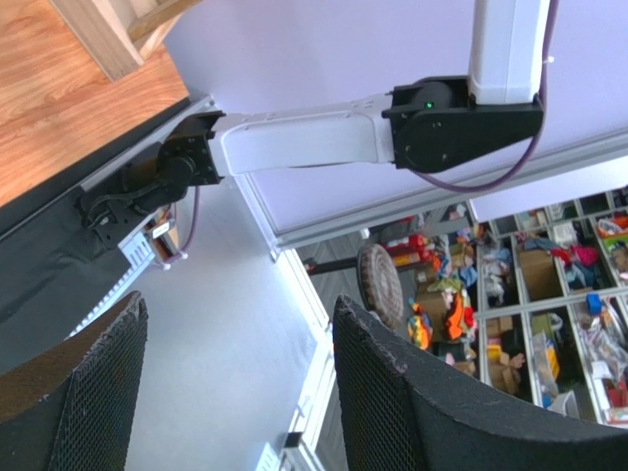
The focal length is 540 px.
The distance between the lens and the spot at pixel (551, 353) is 4.512 m.
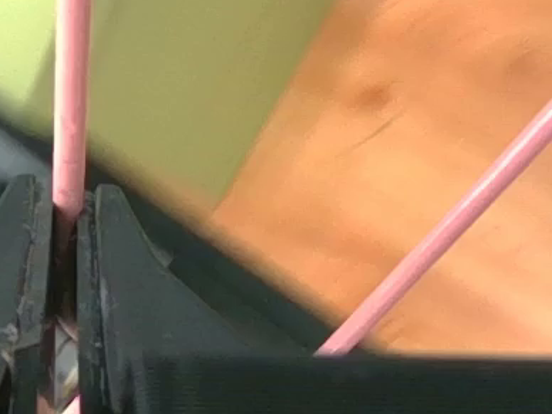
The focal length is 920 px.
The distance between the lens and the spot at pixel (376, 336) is 0.515 m.
